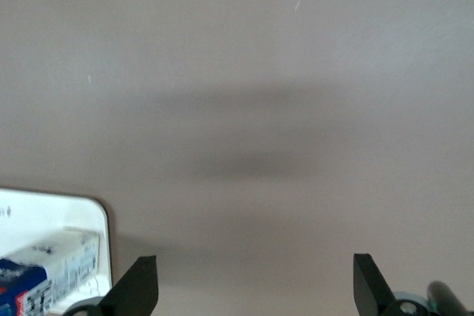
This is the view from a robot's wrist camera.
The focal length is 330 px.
the carton near <34, 275> offset from the jaw tips along pointing direction - 10 inches.
the carton near <34, 275> lateral side relative to the gripper - Left.
